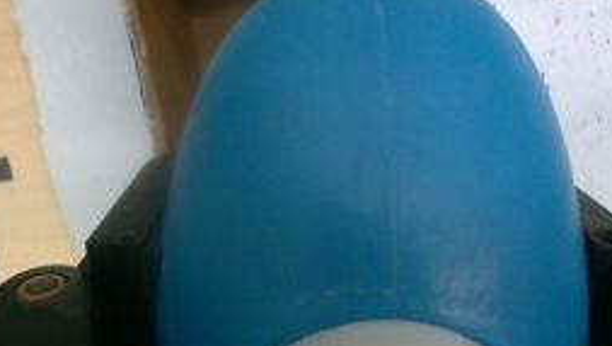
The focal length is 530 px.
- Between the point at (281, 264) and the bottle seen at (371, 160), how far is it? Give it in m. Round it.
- Close to 0.02 m.
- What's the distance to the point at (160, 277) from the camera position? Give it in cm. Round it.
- The camera is 8 cm from the point at (160, 277).
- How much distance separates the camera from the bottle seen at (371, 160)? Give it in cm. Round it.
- Roughly 7 cm.
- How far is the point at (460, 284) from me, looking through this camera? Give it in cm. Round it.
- Somewhere near 6 cm.
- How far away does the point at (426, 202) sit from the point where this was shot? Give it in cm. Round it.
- About 7 cm.
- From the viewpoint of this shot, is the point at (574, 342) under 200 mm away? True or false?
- true
